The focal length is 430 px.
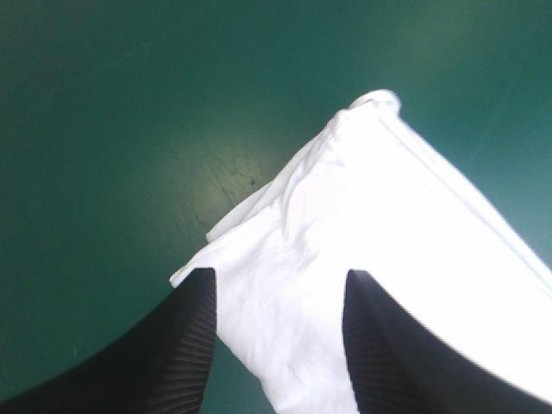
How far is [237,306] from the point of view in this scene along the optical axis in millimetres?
286

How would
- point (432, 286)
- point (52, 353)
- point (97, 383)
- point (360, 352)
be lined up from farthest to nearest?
point (52, 353) > point (432, 286) > point (360, 352) > point (97, 383)

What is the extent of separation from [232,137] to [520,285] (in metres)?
0.206

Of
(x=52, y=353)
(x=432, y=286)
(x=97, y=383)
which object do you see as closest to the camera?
(x=97, y=383)

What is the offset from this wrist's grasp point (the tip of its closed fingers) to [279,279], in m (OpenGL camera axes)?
(0.002, -0.029, -0.160)

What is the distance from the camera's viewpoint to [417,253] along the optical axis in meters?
0.259

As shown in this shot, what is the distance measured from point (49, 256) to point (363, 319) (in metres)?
0.307

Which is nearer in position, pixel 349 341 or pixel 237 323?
pixel 349 341

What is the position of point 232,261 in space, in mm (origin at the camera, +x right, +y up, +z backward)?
(-29, -51, -291)

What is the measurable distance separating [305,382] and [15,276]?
0.240 metres

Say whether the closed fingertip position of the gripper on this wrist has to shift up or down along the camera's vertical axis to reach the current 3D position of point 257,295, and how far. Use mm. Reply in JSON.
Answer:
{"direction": "down", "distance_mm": 40}

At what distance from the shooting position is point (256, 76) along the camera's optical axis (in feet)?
1.053

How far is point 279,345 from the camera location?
27.4cm

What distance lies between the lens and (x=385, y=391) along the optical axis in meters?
0.082

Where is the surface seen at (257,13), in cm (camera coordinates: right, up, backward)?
(-1.4, 13.5, -33.3)

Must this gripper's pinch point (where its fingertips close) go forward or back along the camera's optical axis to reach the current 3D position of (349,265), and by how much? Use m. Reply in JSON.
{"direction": "forward", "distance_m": 0.145}

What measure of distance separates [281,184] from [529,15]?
19.2cm

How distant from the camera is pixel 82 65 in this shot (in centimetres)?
36.9

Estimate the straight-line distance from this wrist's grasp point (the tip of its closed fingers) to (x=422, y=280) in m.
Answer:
0.159

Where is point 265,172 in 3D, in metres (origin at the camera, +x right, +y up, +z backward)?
(-0.007, 0.010, -0.301)

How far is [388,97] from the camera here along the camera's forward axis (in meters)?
0.283

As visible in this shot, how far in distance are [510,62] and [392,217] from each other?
0.406 ft

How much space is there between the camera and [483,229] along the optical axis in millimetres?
253

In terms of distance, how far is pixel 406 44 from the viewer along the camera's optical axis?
0.962ft

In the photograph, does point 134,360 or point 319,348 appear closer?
point 134,360

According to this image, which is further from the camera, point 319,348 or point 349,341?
point 319,348

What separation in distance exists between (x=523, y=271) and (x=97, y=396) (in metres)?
0.246
